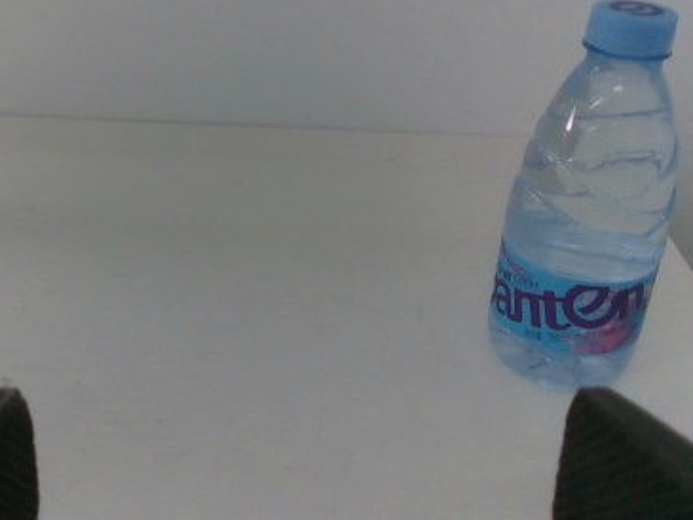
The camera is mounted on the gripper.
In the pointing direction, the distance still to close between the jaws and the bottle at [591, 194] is 0.231m.
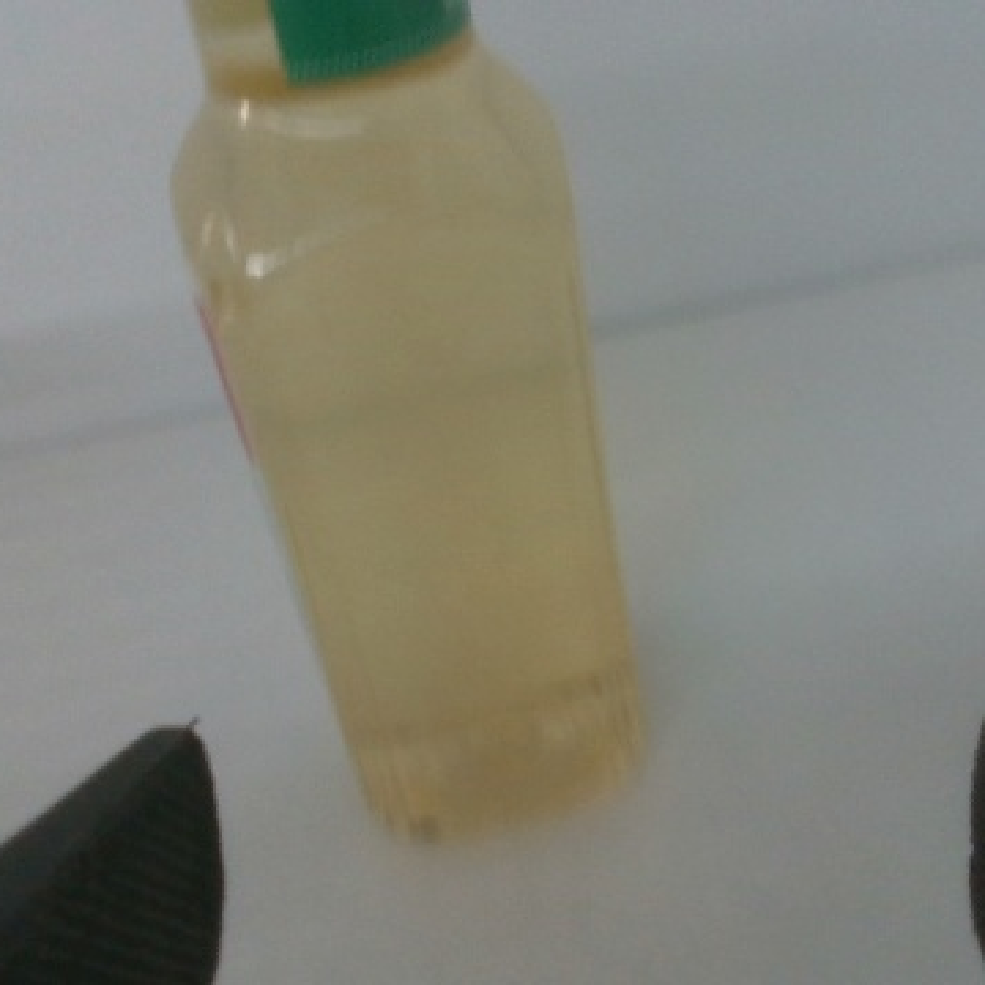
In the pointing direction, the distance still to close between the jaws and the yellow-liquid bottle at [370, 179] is 0.081m.
